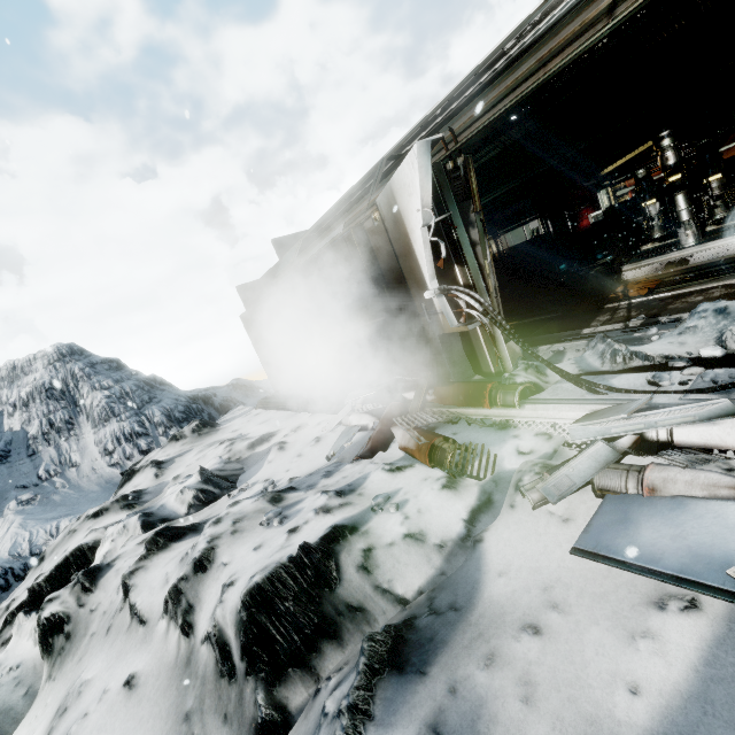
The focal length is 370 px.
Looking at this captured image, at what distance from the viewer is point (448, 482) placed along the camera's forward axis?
322 centimetres

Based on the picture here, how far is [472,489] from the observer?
315 cm

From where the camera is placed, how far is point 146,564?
3.94m

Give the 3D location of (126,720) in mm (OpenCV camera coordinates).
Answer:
(-1744, 2560, 2664)

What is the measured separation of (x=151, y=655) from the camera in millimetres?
3004

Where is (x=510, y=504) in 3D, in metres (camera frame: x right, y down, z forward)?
(1.12, 1.08, 2.89)

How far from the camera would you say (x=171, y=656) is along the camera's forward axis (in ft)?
9.34

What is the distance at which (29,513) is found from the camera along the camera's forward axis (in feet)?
31.2

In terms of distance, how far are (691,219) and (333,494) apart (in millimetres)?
9476

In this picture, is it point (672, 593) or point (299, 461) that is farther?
point (299, 461)

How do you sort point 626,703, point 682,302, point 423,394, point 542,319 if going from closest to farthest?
point 626,703, point 423,394, point 682,302, point 542,319

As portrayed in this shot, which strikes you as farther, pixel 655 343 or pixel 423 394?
pixel 423 394

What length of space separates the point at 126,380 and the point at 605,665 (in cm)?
1549

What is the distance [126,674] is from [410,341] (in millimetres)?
5020

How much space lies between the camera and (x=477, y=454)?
10.8 ft

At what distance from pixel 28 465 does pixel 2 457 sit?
989 millimetres

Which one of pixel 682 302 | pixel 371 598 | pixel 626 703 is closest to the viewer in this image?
pixel 626 703

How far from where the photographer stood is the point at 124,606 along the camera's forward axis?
370cm

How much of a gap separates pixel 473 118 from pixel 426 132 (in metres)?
2.00

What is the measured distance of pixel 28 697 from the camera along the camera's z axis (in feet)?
12.6

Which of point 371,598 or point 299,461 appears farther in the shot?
point 299,461

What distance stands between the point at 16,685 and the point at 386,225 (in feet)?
22.0

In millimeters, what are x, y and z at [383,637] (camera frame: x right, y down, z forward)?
(86, 1506, 2047)
